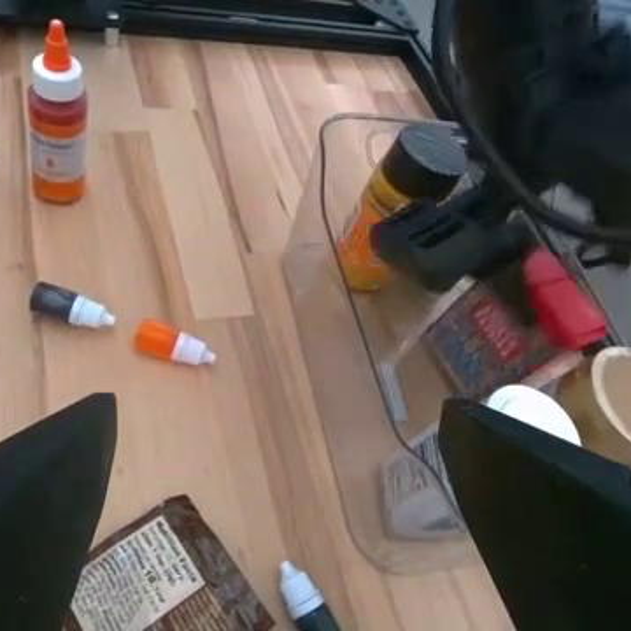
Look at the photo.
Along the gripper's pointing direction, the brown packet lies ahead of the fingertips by 11.7 centimeters.
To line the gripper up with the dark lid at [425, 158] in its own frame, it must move 2.8 centimeters up.
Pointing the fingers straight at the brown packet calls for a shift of 4.6 centimeters to the left and 16.2 centimeters down.
